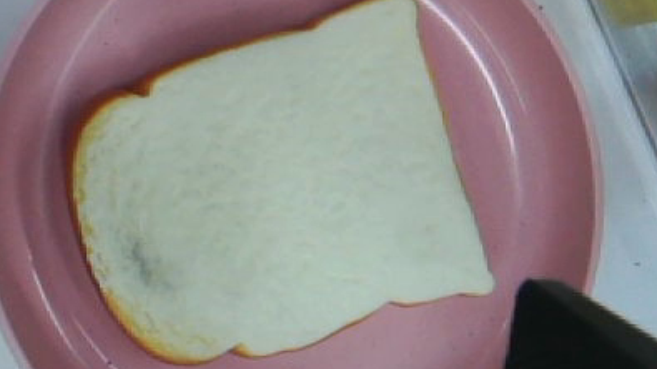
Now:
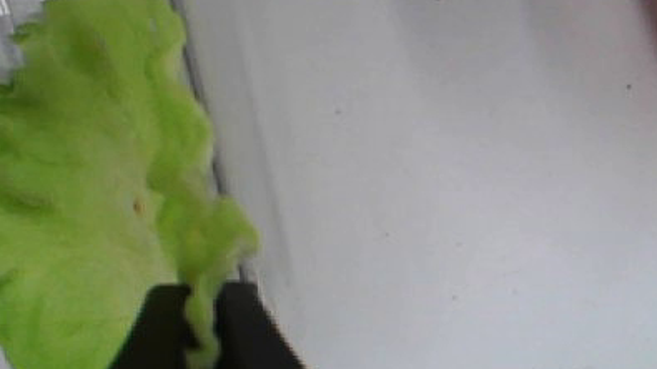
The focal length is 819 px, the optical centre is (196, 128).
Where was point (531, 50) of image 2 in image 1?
out of view
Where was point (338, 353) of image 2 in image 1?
out of view
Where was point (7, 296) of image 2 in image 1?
out of view
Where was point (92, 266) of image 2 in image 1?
out of view
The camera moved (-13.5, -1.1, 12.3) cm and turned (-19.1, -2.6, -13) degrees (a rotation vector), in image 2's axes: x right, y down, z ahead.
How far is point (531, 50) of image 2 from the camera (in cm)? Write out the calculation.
Match in image 1: out of view, so can't triangulate
Depth by eye ≈ 17.6 cm
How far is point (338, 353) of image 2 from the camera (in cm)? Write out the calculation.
Match in image 1: out of view, so can't triangulate
Depth by eye ≈ 19.8 cm
